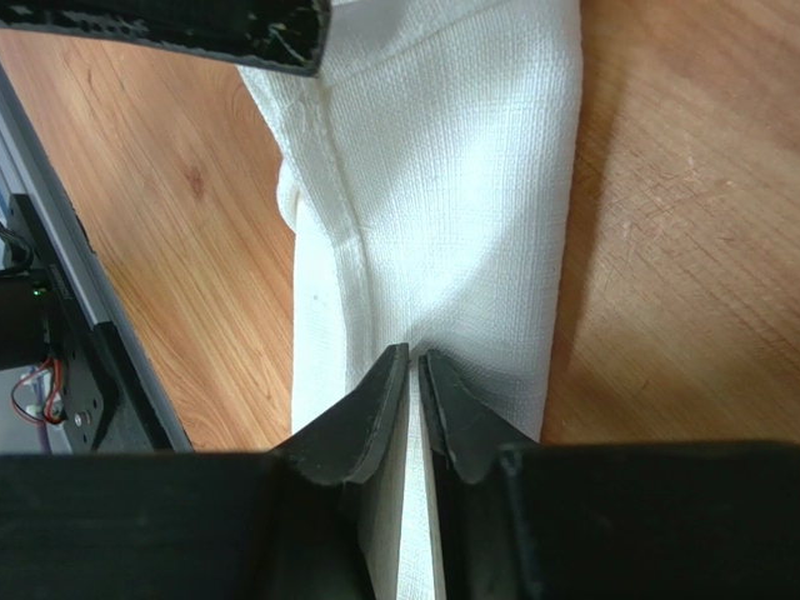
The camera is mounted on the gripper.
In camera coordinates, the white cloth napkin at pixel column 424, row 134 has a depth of 14.0 cm.
